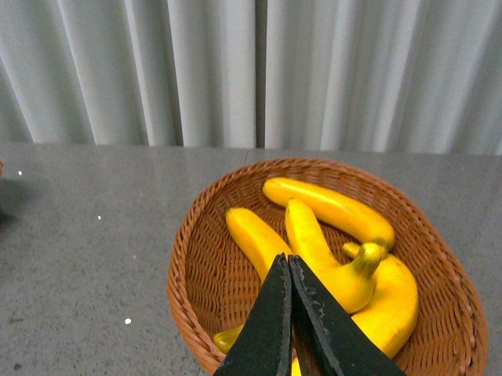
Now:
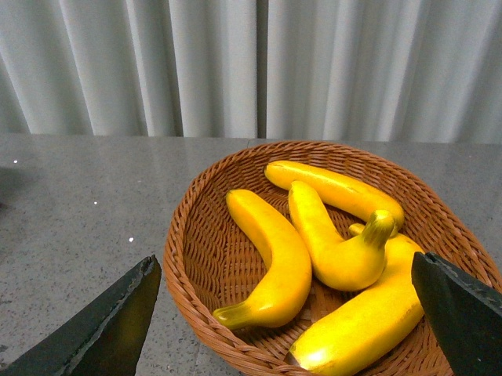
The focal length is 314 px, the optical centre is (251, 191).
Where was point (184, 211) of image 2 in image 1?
[186, 233]
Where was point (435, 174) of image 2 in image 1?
[428, 187]
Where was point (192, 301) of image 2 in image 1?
[194, 329]
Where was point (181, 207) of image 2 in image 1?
[183, 229]
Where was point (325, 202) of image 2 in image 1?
[320, 220]
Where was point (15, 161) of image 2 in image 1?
[19, 173]
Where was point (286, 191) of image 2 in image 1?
[283, 208]
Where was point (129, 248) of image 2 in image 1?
[133, 265]
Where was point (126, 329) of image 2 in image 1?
on the gripper
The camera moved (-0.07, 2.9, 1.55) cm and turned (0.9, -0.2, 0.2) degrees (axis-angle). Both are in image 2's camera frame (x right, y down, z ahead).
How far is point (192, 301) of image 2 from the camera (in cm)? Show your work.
Same point in image 1: (194, 329)
Lens distortion: small
With the camera's turn undone = (194, 329) rotated by (-0.9, 0.2, -0.2) degrees = (195, 335)
Parallax in y = 335 - 301 = 34 px
Pixels from centre = 335 - 191 = 144 px
Depth = (focal length * move down - pixels from centre * move ahead) / parallax = (314 * 2.9 - 144 * 1.55) / 34 = (910.6 - 223.2) / 34 = 687.4 / 34 = 20.2 cm
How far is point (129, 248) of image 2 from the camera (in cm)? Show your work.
Same point in image 1: (133, 265)
Lens distortion: small
With the camera's turn undone = (133, 265) rotated by (-0.9, 0.2, -0.2) degrees = (134, 271)
Parallax in y = 271 - 248 = 23 px
Pixels from centre = 271 - 191 = 80 px
Depth = (focal length * move down - pixels from centre * move ahead) / parallax = (314 * 2.9 - 80 * 1.55) / 23 = (910.6 - 124) / 23 = 786.6 / 23 = 34.2 cm
